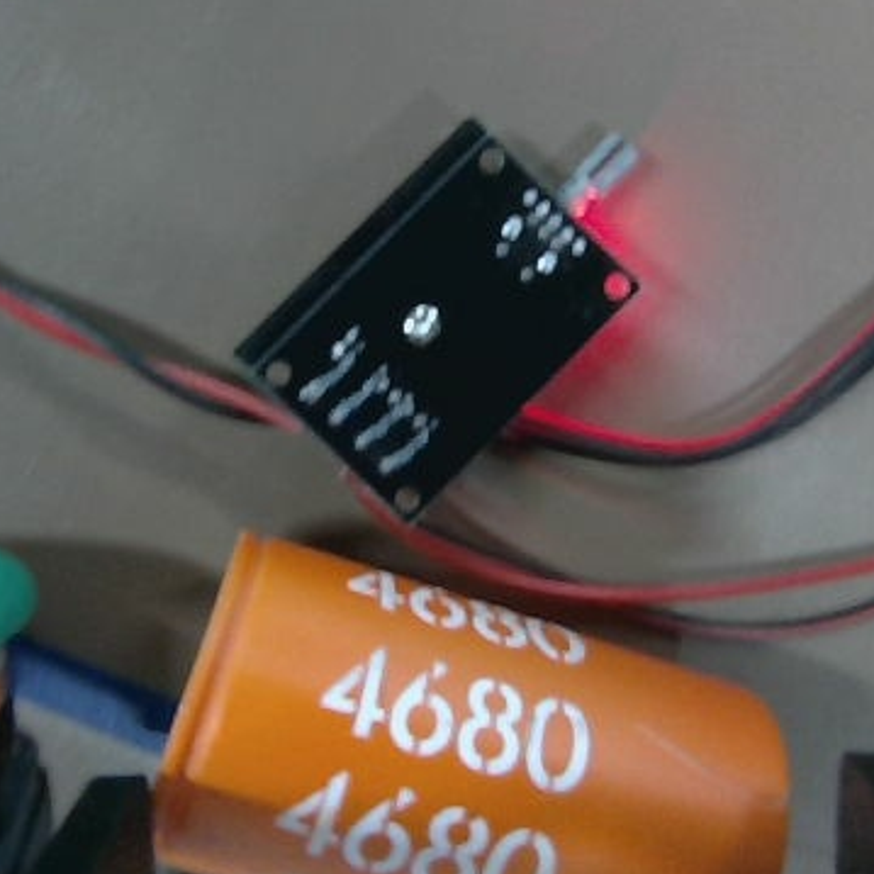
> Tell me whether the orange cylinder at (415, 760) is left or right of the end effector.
Left, judging by the image.
